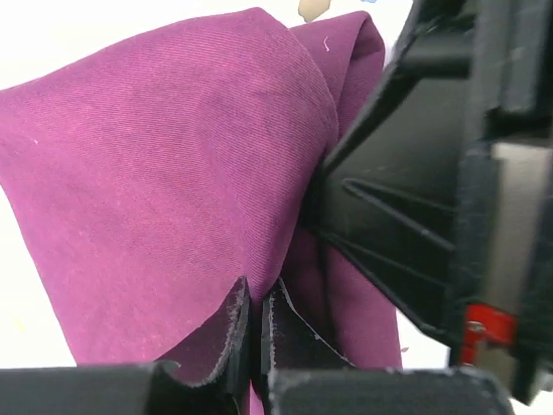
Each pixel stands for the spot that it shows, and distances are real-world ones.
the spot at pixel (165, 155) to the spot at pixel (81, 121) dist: 39 millimeters
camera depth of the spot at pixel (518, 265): 64 millimeters
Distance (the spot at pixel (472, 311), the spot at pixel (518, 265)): 15 millimeters
